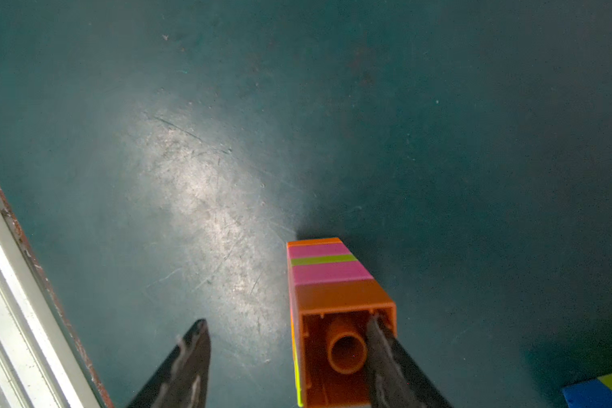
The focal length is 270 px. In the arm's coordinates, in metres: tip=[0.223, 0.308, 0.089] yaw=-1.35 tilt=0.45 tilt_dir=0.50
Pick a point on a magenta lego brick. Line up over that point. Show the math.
Magenta lego brick: pixel (336, 271)
Where the gripper would land: (299, 262)
Error right in the image ≈ 0.020 m
Error up in the image ≈ 0.012 m (measured in the arm's xy plane; from this camera angle, the point appears below the landing spot)
Image right, in the arm's axes = (cos(yaw), sin(yaw)) = (cos(-1.35), sin(-1.35)) = (0.219, -0.976)
Image up, in the arm's axes = (-sin(yaw), cos(yaw)) = (0.976, 0.219)
Move = error right × image right + error up × image up = 0.020 × (0.219, -0.976) + 0.012 × (0.976, 0.219) = (0.016, -0.017) m
Target = tip + move = (0.223, 0.308) + (0.016, -0.017) = (0.239, 0.291) m
Length of the move = √(0.016² + (-0.017)²) = 0.023 m
Already lined up (within 0.02 m)? 0.023 ≥ 0.02, so no
